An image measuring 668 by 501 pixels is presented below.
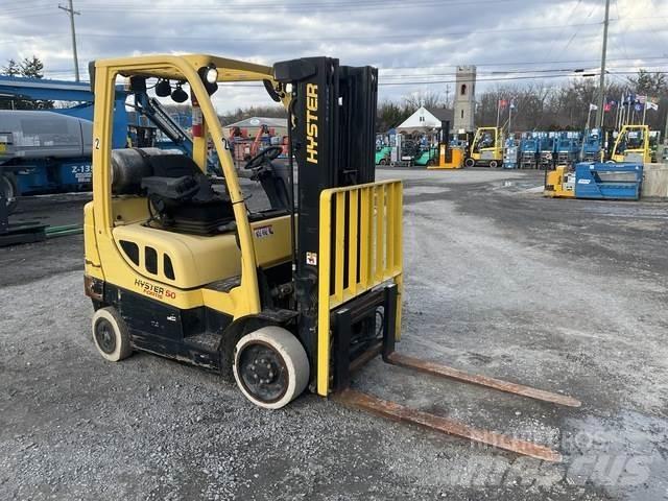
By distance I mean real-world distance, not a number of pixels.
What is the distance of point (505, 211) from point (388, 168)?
69.4 ft

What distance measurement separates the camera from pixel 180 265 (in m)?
3.95

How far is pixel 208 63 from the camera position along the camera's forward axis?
3635 millimetres

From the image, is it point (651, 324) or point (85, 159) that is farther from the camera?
point (85, 159)

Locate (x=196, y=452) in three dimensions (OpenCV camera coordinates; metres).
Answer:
(-0.82, 1.21, 3.39)

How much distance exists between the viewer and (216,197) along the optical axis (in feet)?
14.3

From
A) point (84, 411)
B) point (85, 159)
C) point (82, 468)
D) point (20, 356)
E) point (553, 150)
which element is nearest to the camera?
point (82, 468)

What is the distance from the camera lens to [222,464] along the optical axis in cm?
326

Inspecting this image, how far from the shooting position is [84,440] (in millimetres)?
3527

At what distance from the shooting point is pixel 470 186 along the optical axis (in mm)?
21797

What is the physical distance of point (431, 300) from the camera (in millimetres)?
6539

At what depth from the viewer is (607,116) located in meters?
53.0

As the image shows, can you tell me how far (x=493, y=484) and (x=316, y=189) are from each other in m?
1.99

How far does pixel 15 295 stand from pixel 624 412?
654cm

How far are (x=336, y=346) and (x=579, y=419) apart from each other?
5.57 ft

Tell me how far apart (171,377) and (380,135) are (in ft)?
146

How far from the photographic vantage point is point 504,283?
7.34 m

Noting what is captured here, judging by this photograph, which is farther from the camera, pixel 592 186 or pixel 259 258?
pixel 592 186

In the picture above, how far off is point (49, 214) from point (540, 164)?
26136 millimetres

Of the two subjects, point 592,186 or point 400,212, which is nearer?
point 400,212

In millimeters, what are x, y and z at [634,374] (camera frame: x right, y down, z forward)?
(2394, 987, 4516)

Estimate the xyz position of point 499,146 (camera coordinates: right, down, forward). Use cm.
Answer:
(1003, -630, 3431)

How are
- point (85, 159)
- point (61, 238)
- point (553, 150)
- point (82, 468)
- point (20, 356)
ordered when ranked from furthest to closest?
point (553, 150)
point (85, 159)
point (61, 238)
point (20, 356)
point (82, 468)
